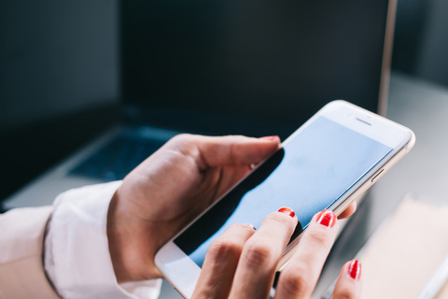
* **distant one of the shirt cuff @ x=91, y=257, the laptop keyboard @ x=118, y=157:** The laptop keyboard
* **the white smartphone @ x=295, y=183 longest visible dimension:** 17.0 cm
